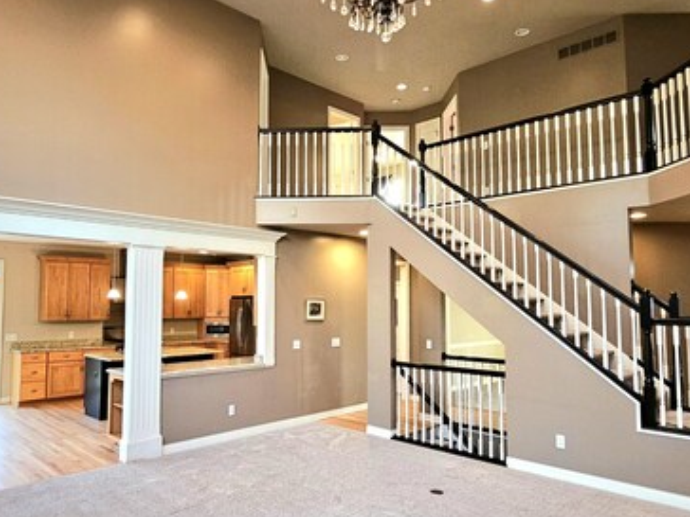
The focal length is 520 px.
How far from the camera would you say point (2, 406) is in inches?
306

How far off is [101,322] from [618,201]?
8.28m

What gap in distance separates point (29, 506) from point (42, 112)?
3.44 m

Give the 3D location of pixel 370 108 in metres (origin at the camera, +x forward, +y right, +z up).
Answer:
(10.06, 0.46, 2.85)

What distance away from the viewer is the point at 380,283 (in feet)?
20.9

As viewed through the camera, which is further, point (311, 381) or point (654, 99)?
point (311, 381)

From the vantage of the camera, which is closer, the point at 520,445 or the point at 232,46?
the point at 520,445

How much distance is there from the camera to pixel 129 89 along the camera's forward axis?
5397 mm

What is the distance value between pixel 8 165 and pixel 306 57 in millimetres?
4754

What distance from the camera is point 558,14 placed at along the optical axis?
6.84 meters

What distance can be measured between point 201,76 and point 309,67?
8.37ft

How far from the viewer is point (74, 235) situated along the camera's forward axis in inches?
193

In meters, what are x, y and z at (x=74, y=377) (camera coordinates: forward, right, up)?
(8.45, -4.57, -2.02)

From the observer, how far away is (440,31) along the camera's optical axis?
7193 mm

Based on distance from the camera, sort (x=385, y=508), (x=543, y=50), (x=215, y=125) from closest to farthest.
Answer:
1. (x=385, y=508)
2. (x=215, y=125)
3. (x=543, y=50)

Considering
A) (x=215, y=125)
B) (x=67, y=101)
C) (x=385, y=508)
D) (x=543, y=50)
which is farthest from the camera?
(x=543, y=50)

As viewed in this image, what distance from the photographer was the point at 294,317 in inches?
273

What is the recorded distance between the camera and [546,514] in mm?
4069

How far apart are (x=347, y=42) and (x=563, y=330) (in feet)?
15.8

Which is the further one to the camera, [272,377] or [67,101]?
[272,377]

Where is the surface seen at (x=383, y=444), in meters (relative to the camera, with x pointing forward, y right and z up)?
(5.90, 0.42, -2.10)

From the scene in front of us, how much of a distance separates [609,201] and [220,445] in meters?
5.06

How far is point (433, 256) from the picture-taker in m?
5.88
